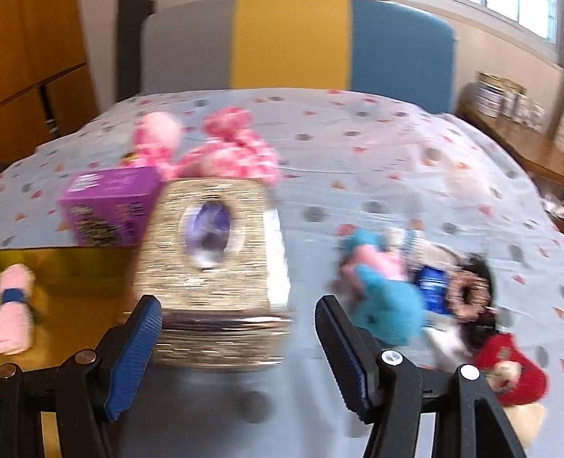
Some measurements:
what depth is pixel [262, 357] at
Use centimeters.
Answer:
roughly 21cm
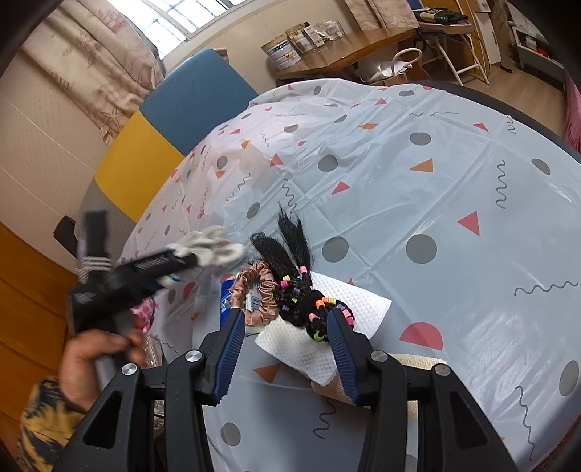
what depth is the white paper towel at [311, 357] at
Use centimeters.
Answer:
roughly 18cm
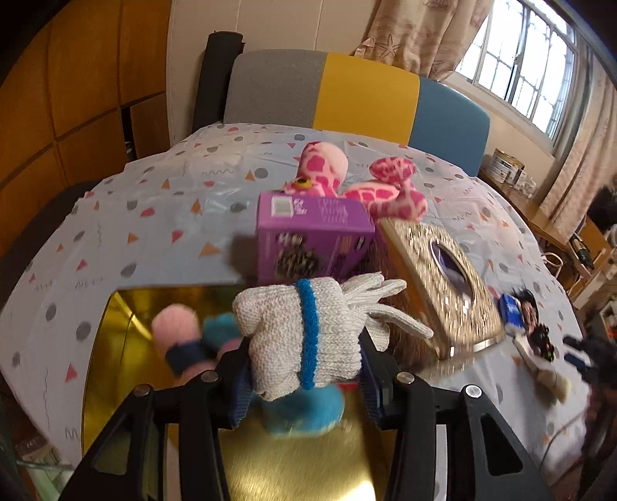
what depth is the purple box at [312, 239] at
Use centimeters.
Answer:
roughly 23cm
